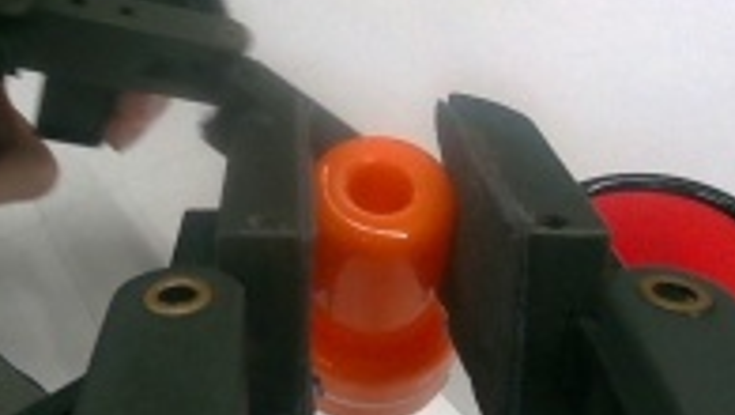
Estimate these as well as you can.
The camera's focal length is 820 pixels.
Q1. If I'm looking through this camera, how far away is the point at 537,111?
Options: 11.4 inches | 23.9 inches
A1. 11.4 inches

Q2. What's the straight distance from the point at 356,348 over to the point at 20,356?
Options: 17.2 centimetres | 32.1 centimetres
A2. 17.2 centimetres

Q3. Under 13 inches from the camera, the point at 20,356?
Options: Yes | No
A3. Yes

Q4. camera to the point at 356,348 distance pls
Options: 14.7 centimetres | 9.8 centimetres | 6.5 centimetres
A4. 9.8 centimetres

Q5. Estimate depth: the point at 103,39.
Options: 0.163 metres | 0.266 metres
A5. 0.163 metres

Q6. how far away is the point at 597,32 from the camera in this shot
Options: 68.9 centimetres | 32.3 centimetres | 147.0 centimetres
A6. 32.3 centimetres

